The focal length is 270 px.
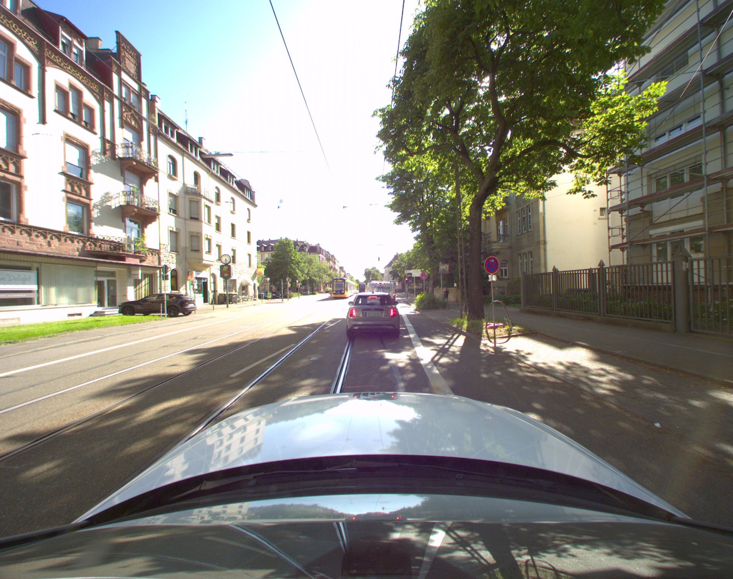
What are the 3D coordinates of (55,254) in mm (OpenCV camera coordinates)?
(-17893, -1868, 15517)

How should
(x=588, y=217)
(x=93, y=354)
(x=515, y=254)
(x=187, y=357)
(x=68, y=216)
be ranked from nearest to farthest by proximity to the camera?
(x=187, y=357)
(x=93, y=354)
(x=68, y=216)
(x=588, y=217)
(x=515, y=254)

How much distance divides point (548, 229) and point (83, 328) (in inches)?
1156

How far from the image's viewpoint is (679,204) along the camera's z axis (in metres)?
12.7

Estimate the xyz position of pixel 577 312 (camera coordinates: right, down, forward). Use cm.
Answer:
(848, 99, 1131)

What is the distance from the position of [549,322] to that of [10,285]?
81.0 feet

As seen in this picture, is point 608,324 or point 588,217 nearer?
point 608,324

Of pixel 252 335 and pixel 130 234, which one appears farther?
pixel 130 234

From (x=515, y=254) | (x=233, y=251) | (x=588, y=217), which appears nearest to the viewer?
(x=588, y=217)

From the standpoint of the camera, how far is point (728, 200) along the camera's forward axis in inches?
425

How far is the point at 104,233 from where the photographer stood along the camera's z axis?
18.6 metres

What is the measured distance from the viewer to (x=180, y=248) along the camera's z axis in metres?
26.1

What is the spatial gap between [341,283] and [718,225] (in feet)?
131

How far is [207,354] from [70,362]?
3.19 m

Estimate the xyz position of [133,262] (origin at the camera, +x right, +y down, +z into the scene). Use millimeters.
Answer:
(-17132, -1782, 19755)

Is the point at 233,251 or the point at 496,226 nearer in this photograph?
the point at 496,226

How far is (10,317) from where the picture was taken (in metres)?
13.5

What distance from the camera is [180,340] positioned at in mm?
9030

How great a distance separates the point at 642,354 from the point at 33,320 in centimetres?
2492

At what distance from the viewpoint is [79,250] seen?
16.8 metres

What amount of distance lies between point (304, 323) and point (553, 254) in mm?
20868

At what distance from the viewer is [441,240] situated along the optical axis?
18.3m

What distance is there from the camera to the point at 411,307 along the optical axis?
23821 millimetres
